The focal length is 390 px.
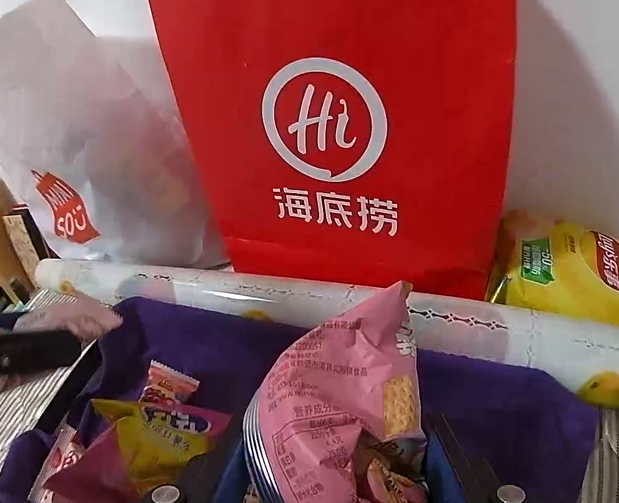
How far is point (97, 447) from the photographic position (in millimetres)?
159

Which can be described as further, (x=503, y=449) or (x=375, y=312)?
(x=503, y=449)

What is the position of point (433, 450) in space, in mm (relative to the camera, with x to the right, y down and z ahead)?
(34, 53, 91)

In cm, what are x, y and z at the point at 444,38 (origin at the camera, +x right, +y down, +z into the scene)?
(6.5, -11.2, 16.7)

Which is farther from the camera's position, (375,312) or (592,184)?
(592,184)

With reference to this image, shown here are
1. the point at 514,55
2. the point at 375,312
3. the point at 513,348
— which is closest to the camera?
the point at 375,312

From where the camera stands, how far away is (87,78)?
0.914 ft

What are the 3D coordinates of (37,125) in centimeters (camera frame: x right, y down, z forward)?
(-23.8, -12.4, 26.6)

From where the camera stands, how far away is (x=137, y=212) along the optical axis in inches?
13.08

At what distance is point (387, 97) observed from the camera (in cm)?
20.5

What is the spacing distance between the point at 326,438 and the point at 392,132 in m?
0.18

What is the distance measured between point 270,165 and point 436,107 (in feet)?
0.41

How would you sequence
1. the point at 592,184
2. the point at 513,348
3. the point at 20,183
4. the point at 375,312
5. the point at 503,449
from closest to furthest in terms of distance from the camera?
the point at 375,312 → the point at 503,449 → the point at 513,348 → the point at 592,184 → the point at 20,183

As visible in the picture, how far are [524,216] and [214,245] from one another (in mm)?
296

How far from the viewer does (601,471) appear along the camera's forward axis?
162 millimetres

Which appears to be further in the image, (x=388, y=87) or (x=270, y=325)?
(x=270, y=325)

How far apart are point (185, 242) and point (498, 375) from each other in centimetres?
29.6

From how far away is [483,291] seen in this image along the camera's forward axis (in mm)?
258

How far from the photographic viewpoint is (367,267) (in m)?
0.29

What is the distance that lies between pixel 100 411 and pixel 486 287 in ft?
0.90

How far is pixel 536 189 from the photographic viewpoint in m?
0.30

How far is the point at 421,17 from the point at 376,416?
18.4 cm

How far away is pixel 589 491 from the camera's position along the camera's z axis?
0.15 m
